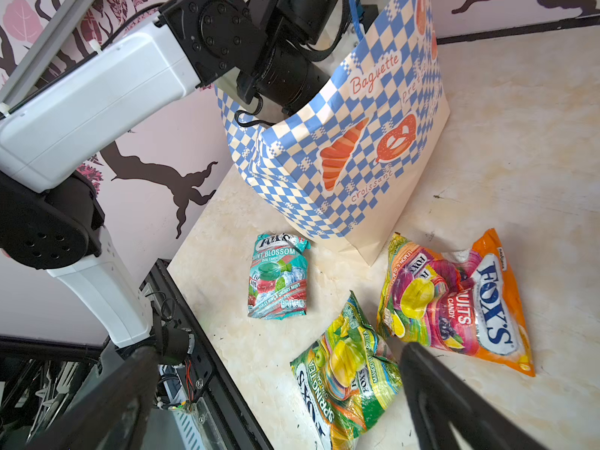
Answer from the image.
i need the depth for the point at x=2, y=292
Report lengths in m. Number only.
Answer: 0.517
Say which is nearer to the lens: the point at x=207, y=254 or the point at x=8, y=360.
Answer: point at x=207, y=254
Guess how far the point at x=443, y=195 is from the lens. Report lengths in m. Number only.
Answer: 0.386
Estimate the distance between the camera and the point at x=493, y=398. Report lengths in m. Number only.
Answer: 0.283
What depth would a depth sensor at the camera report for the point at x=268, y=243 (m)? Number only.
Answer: 0.475
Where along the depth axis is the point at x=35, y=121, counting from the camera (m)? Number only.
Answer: 0.189
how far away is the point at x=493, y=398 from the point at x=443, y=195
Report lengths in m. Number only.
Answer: 0.229
